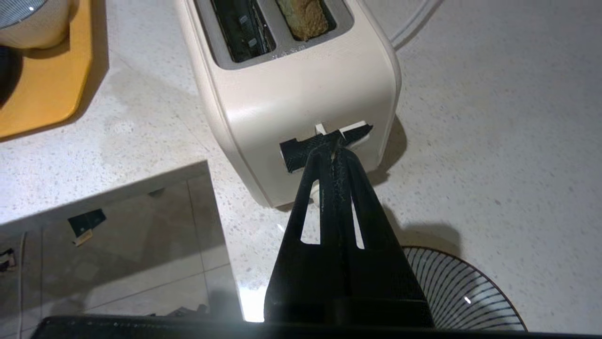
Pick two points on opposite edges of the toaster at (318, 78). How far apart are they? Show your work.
Real span ≈ 12.4 cm
Edges: (202, 109), (396, 59)
Apparent span = √((396 − 202)² + (109 − 59)²) = 200 px
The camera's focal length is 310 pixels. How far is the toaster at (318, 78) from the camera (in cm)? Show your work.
Depth = focal length × real span ÷ apparent span = 310 × 12.4 ÷ 200 = 19.2 cm
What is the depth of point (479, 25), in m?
0.406
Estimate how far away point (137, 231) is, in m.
1.282
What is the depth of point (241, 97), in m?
0.181
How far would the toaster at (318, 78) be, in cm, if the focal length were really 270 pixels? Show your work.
Depth = focal length × real span ÷ apparent span = 270 × 12.4 ÷ 200 = 16.7 cm
